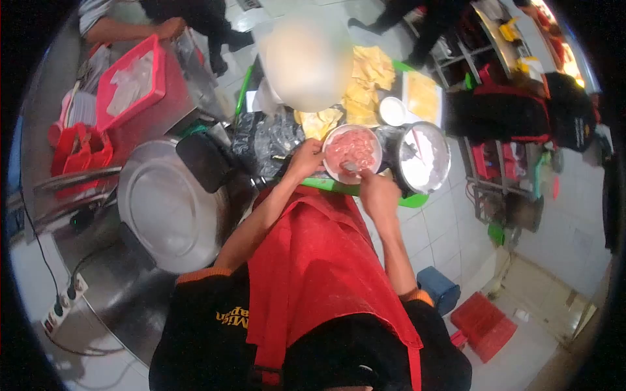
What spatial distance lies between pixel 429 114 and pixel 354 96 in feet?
0.941

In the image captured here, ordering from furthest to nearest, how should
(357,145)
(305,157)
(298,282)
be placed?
(357,145) → (305,157) → (298,282)

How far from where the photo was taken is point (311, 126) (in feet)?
1.751

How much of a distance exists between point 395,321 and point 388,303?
36 mm

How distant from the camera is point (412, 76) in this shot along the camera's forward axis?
0.525m

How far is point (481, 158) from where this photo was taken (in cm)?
130.3

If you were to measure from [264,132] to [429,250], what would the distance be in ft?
6.463

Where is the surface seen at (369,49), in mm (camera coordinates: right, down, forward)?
(170, -471, 460)

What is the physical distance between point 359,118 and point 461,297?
3026 mm

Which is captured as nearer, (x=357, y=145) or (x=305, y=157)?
(x=305, y=157)

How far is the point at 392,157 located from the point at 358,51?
0.352m

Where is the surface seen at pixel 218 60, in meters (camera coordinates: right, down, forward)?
(-0.639, -0.957, 0.968)

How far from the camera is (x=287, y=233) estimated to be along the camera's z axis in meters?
0.375

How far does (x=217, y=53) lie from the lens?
93.7 cm

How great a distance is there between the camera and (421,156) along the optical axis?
580 mm

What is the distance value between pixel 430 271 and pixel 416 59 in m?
2.082

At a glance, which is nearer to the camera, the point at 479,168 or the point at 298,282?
the point at 298,282

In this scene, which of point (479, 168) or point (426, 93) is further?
point (479, 168)

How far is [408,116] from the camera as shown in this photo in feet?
1.808

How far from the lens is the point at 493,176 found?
1.297 metres

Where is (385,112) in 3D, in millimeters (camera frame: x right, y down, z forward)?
(217, -277, 538)

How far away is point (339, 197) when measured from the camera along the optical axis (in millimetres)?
714

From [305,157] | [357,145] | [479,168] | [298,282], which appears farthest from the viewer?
[479,168]
